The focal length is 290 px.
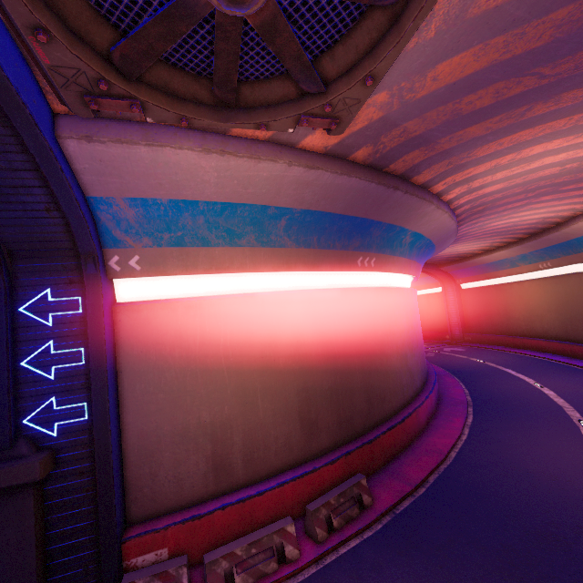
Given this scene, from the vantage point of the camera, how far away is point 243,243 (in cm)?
979

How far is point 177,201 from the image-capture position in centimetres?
816

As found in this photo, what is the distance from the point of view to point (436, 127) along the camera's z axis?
880 cm

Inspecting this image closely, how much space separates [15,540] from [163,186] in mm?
9153

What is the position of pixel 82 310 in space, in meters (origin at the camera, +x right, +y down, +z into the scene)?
(-5.74, 0.51, 8.00)

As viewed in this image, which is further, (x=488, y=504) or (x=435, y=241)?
(x=435, y=241)

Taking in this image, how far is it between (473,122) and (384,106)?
3.33m

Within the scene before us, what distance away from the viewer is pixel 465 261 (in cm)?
3700

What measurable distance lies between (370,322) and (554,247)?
77.9ft

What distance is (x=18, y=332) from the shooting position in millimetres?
7555

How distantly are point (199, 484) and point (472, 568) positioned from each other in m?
7.68

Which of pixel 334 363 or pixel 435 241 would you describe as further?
pixel 435 241

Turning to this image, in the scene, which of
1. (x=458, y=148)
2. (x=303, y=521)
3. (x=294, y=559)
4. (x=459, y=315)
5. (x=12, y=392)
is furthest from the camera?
(x=459, y=315)

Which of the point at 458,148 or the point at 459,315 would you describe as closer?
the point at 458,148

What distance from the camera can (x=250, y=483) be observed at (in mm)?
9680

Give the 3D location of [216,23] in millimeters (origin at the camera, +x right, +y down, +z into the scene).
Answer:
(-1109, -3958, 4301)

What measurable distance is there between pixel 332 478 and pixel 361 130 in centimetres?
1159

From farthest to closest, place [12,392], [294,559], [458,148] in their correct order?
1. [458,148]
2. [294,559]
3. [12,392]

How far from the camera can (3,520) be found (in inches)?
267

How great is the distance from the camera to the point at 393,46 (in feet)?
15.2

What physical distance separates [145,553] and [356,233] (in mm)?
12455

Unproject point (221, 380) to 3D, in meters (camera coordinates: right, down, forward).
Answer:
(-2.31, 2.95, 9.68)

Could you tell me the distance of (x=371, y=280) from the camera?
49.4 feet
